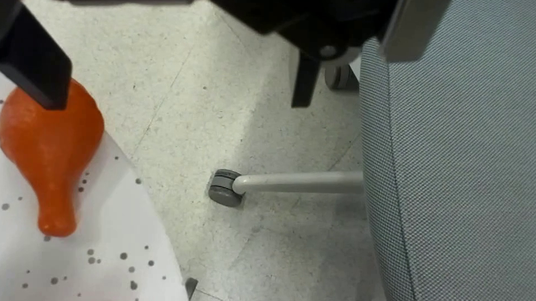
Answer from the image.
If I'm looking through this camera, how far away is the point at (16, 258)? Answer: roughly 7 inches
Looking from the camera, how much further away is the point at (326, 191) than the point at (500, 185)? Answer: roughly 12 inches
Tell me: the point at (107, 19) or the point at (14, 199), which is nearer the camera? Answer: the point at (14, 199)
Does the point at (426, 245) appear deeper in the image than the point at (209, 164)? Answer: no
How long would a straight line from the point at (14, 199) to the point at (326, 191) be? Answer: roughly 20 inches
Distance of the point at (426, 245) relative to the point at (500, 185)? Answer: roughly 4 inches
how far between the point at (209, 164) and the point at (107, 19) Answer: roughly 16 inches
